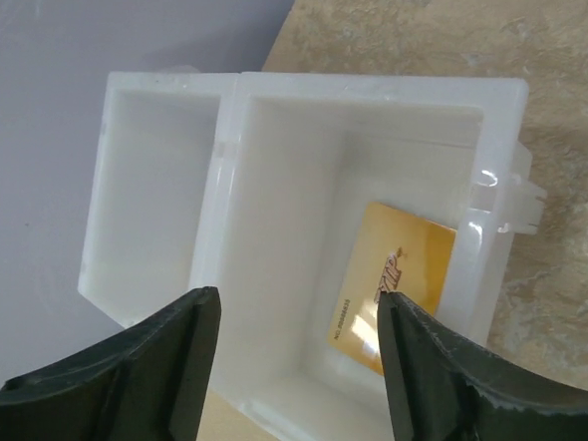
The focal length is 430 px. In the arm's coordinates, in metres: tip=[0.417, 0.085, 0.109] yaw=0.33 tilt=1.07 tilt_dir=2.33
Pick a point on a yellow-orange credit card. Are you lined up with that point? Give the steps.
Yellow-orange credit card: pixel (394, 280)
Where the gripper would land, going straight down: (410, 287)
Gap right in the picture ~ -0.008 m
Gap up in the picture ~ 0.003 m
Picture right, in the arm's axes = (cos(yaw), sin(yaw)) = (cos(0.33), sin(0.33)) = (0.946, 0.324)
Picture up, in the arm's axes = (-sin(yaw), cos(yaw)) = (-0.324, 0.946)
Move = gap right * picture right + gap up * picture up = -0.008 * (0.946, 0.324) + 0.003 * (-0.324, 0.946) = (-0.009, 0.000) m
Goal = tip + move = (0.417, 0.085) + (-0.009, 0.000) = (0.408, 0.085) m
Distance to move = sqrt((-0.009)**2 + 0.000**2) = 0.009 m
Lined up (within 0.02 m)? 0.009 < 0.02, so yes
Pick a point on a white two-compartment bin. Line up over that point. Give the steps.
White two-compartment bin: pixel (370, 86)
Where the gripper would land, going straight down: (410, 287)
Gap right in the picture ~ 0.021 m (as if seen from straight overhead; perspective puts the point's pixel left of the landing spot)
Gap up in the picture ~ 0.074 m
Picture right, in the arm's axes = (cos(yaw), sin(yaw)) = (cos(0.33), sin(0.33)) = (0.946, 0.324)
Picture up, in the arm's axes = (-sin(yaw), cos(yaw)) = (-0.324, 0.946)
Move = gap right * picture right + gap up * picture up = 0.021 * (0.946, 0.324) + 0.074 * (-0.324, 0.946) = (-0.004, 0.077) m
Goal = tip + move = (0.417, 0.085) + (-0.004, 0.077) = (0.413, 0.162) m
Distance to move = sqrt((-0.004)**2 + 0.077**2) = 0.077 m
Already lined up (within 0.02 m)? 0.077 >= 0.02, so no
